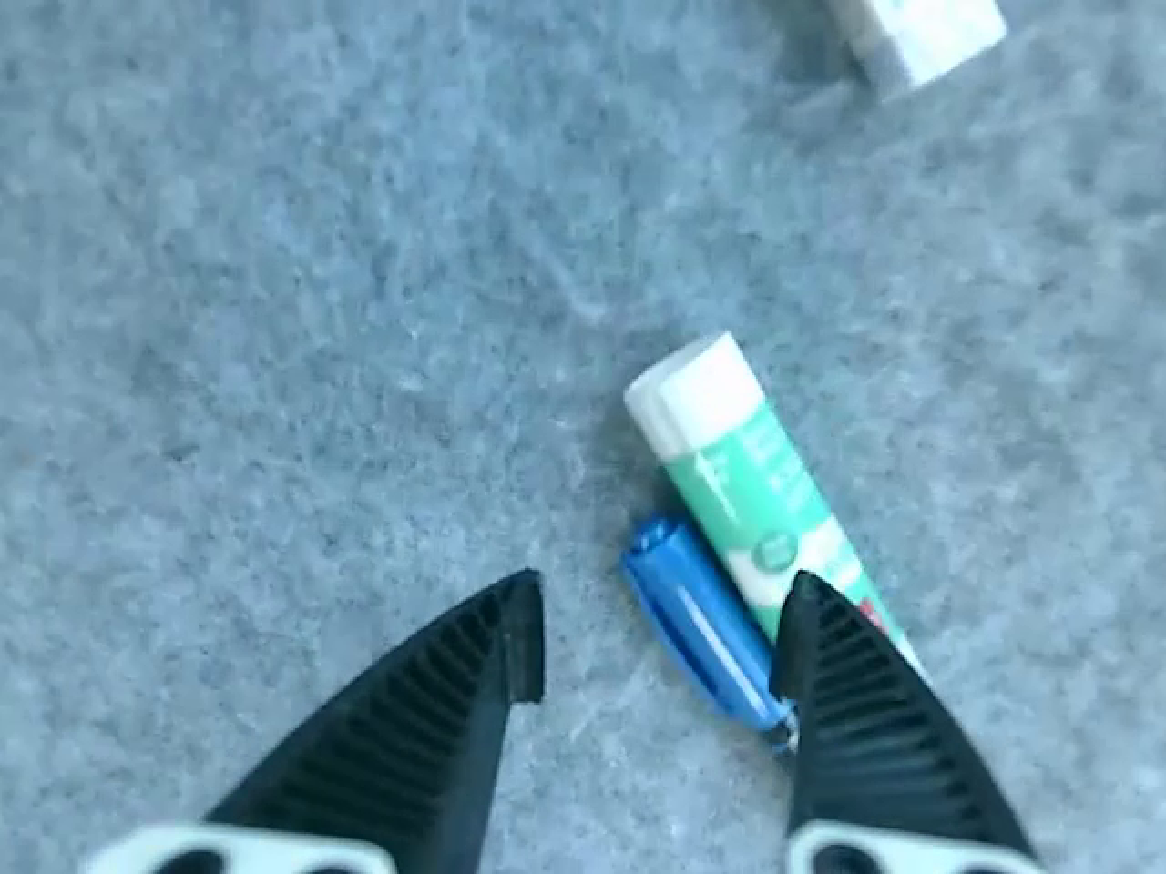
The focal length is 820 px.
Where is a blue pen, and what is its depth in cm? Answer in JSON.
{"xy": [705, 630], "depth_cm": 13.7}
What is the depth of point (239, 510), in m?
0.138
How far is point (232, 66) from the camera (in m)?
0.126
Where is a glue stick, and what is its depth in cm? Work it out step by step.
Position in the image: (764, 488)
Opposite edges: (720, 557), (823, 498)
Size in the image = sqrt((823 - 720)^2 + (557 - 498)^2) = 119 px
True size: about 1.9 cm
Distance = focal length * true size / size in the image = 820 * 1.9 / 119 = 13.1 cm
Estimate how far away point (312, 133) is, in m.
0.128
